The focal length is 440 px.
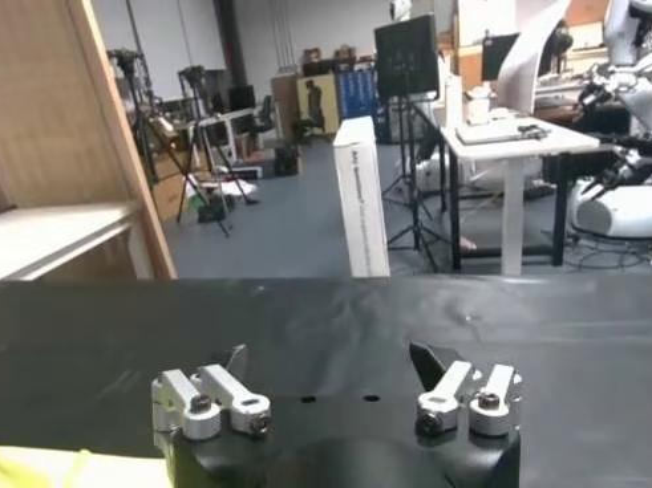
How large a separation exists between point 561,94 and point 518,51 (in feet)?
2.02

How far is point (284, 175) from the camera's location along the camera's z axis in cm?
524.3

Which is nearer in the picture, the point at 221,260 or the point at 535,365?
the point at 535,365

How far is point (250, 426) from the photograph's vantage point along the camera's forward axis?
142 mm

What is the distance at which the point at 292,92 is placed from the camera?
6269 mm

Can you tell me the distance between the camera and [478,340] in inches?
17.82

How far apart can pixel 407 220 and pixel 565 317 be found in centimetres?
277.8

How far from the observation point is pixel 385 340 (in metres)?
0.47

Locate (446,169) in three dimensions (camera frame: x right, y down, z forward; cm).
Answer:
(94.1, -58.5, 347.1)

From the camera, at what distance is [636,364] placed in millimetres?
392

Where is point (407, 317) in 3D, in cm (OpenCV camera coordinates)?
(9.3, 8.5, 50.7)

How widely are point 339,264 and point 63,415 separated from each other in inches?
89.67

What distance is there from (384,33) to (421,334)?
1.96 meters

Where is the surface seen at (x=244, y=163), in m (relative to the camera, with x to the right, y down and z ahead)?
(-1.030, -1.013, 5.520)

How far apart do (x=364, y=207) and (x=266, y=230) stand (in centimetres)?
230.8

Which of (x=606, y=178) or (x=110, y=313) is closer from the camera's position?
(x=110, y=313)

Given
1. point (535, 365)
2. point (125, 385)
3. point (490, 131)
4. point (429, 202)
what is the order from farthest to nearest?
point (429, 202), point (490, 131), point (125, 385), point (535, 365)

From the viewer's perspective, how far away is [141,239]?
1.38m

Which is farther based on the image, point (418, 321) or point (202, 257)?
point (202, 257)

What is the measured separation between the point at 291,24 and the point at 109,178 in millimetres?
5287

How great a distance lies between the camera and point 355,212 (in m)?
1.25

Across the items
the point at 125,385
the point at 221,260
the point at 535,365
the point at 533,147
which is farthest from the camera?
the point at 221,260

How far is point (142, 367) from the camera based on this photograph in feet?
1.58
